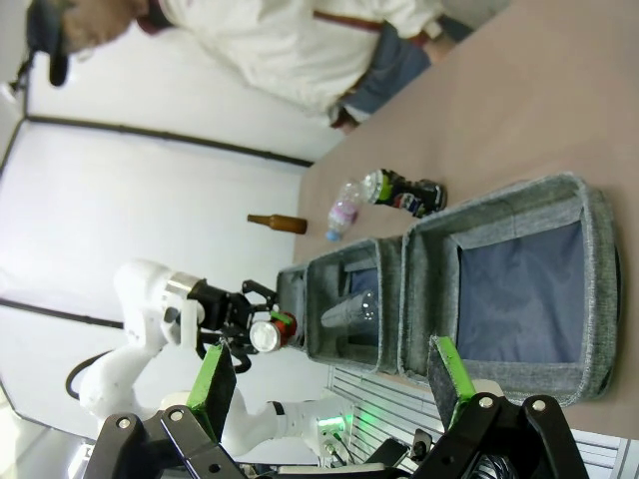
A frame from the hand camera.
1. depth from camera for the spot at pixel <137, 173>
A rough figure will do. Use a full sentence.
The spot at pixel <137, 173> lies at roughly 5 feet from the camera.
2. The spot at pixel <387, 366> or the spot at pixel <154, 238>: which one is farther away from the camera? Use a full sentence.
Of the spot at pixel <387, 366> and the spot at pixel <154, 238>, the more remote from the camera is the spot at pixel <154, 238>.
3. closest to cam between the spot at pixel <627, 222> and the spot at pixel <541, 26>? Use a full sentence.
Checking the spot at pixel <627, 222> against the spot at pixel <541, 26>, the one with less depth is the spot at pixel <627, 222>.
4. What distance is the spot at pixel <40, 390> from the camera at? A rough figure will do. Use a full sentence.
As far as I can tell, the spot at pixel <40, 390> is 4 feet from the camera.
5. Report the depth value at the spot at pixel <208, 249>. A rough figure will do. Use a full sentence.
The distance between the lens and the spot at pixel <208, 249> is 5 feet.
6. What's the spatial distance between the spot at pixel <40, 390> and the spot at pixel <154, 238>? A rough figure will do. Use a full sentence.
From the spot at pixel <40, 390> to the spot at pixel <154, 238> it is 3 feet.
